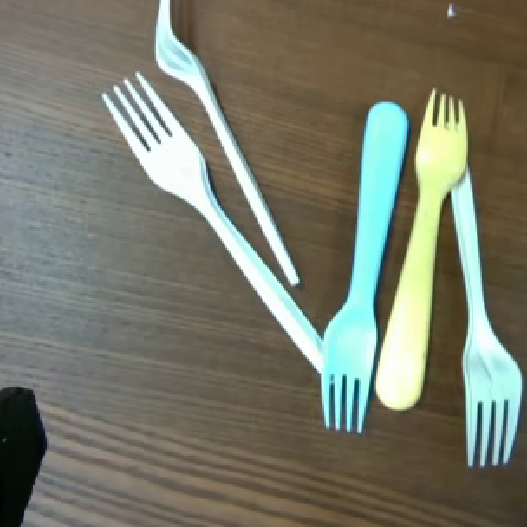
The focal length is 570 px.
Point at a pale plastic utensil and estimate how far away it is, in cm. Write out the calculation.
Position in the image: (351, 330)
Edges: (337, 429), (386, 102)
Span in pixels = √((386 - 337)² + (429 - 102)²) = 331 px
Actual span ≈ 16.0 cm
Depth = focal length × actual span / span in pixels = 570 × 16.0 / 331 = 27.6 cm
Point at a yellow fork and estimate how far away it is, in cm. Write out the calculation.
Position in the image: (442, 137)
Edges: (396, 410), (451, 99)
Span in pixels = √((451 - 396)² + (410 - 99)²) = 316 px
Actual span ≈ 15.9 cm
Depth = focal length × actual span / span in pixels = 570 × 15.9 / 316 = 28.7 cm
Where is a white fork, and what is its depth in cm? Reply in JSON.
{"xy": [493, 377], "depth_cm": 26.1}
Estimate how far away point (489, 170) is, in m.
0.291
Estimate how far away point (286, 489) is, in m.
0.248
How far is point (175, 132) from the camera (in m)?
0.275
